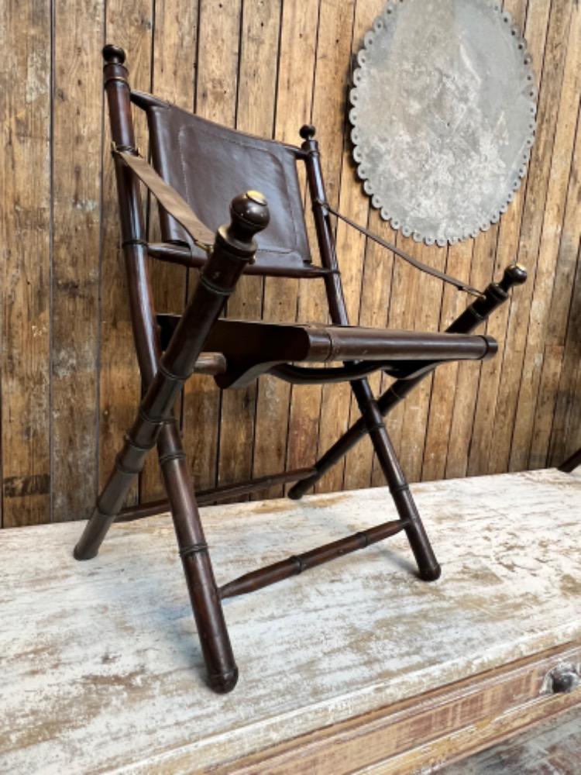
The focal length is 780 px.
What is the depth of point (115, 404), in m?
1.445
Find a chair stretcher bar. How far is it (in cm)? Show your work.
Position in the image: (309, 559)
Endpoints: (221, 594), (405, 522)
Size in the image = sqrt((405 - 221)^2 + (594 - 522)^2) = 198 px
True size ≈ 29.4 cm
Depth = focal length * true size / size in the image = 780 * 29.4 / 198 = 115.8 cm
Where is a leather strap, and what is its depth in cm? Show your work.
Position in the image: (402, 253)
Endpoints: (315, 202), (479, 297)
Size in the image = sqrt((479 - 315)^2 + (297 - 202)^2) = 190 px
True size ≈ 31.4 cm
Depth = focal length * true size / size in the image = 780 * 31.4 / 190 = 128.9 cm
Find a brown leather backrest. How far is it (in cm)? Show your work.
Position in the image: (228, 177)
Endpoints: (132, 99), (310, 254)
Size in the image = sqrt((310 - 132)^2 + (254 - 99)^2) = 236 px
True size ≈ 39.8 cm
Depth = focal length * true size / size in the image = 780 * 39.8 / 236 = 131.5 cm
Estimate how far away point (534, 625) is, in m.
1.144
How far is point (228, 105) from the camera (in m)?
1.462
